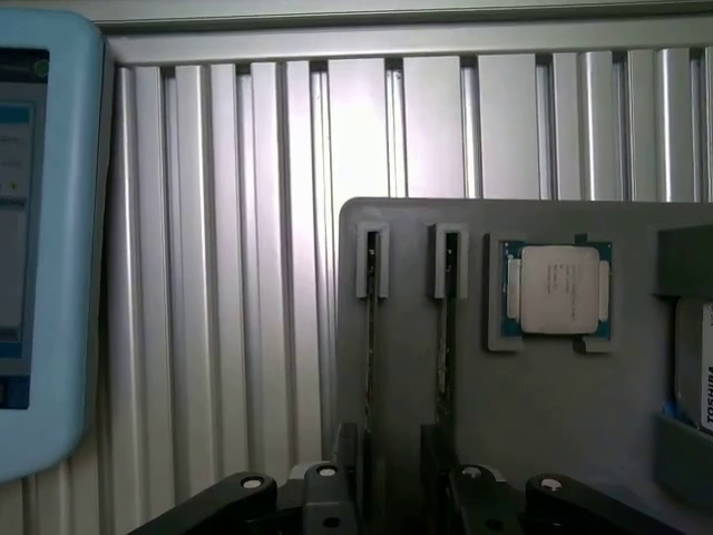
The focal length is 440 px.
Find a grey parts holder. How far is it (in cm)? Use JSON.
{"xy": [546, 407], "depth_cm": 22.2}
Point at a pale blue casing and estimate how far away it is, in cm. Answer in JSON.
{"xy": [38, 435], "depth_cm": 19.3}
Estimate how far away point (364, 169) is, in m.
0.231
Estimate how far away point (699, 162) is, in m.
0.230
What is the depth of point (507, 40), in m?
0.231
